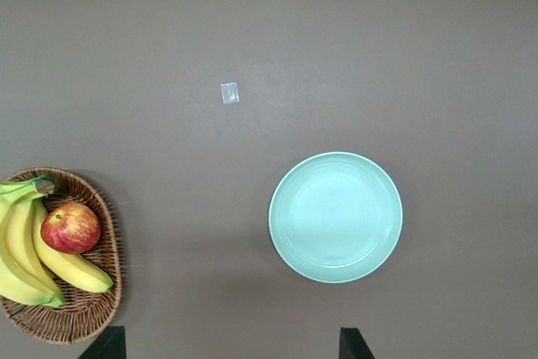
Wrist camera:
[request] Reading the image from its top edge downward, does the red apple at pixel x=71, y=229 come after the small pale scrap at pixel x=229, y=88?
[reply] yes
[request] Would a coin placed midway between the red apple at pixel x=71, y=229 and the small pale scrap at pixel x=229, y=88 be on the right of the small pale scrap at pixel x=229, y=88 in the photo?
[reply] no
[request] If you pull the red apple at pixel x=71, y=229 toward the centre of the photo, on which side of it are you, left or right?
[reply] right
